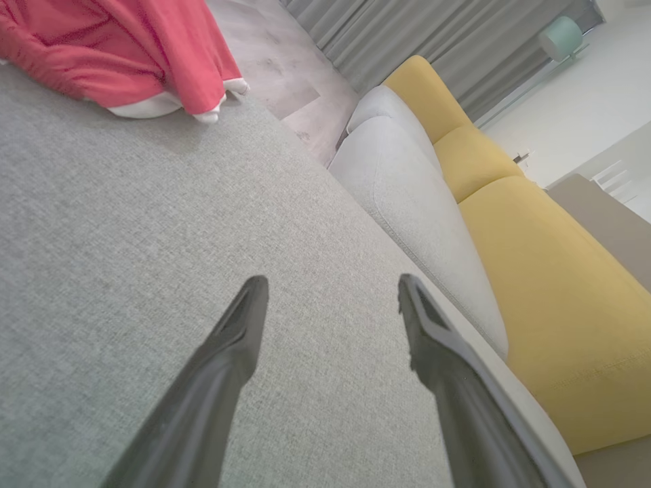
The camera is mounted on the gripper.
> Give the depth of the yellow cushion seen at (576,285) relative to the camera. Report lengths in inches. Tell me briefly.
Measured from the camera, the yellow cushion seen at (576,285) is 33.6 inches away.
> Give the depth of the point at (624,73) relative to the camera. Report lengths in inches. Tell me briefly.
Measured from the camera, the point at (624,73) is 79.5 inches away.
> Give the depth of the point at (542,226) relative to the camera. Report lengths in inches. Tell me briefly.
Measured from the camera, the point at (542,226) is 44.1 inches away.
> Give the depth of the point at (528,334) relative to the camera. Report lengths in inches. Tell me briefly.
Measured from the camera, the point at (528,334) is 33.1 inches away.
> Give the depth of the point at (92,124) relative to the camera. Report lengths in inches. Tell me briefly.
Measured from the camera, the point at (92,124) is 7.3 inches away.
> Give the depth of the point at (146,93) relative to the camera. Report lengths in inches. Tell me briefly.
Measured from the camera, the point at (146,93) is 7.9 inches away.
